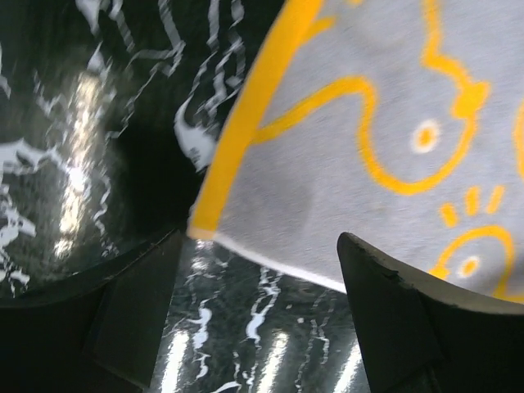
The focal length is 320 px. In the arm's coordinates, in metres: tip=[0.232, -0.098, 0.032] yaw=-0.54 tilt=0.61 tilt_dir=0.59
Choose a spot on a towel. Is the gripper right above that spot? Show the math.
Towel: at (375, 123)
Spot straight below the gripper: (245, 220)
Offset right in the image ~ 0.072 m
Offset up in the image ~ 0.050 m
Image right, in the arm's axes = (cos(yaw), sin(yaw)) = (cos(-0.54), sin(-0.54)) = (0.858, -0.514)
Image up, in the arm's axes = (-sin(yaw), cos(yaw)) = (0.514, 0.858)
Move = offset right * image right + offset up * image up = 0.072 * (0.858, -0.514) + 0.050 * (0.514, 0.858) = (0.087, 0.006) m
Goal = tip + move = (0.232, -0.098) + (0.087, 0.006) = (0.319, -0.092) m
Distance to move = sqrt(0.087**2 + 0.006**2) = 0.087 m
Lined up (within 0.02 m)? 0.087 >= 0.02, so no
